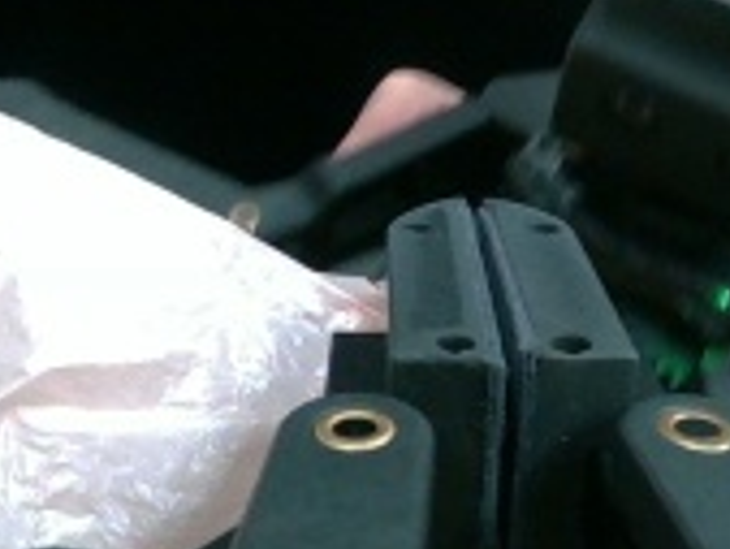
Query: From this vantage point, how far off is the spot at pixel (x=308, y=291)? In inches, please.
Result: 5.2
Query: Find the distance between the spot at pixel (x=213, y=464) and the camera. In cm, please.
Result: 11.1
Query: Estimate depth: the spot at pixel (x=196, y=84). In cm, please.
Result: 148.6
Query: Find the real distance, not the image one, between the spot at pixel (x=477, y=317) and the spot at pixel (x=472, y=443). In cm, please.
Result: 1.2
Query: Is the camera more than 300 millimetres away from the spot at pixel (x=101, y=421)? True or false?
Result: False.
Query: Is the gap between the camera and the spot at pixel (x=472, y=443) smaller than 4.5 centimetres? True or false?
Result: False.
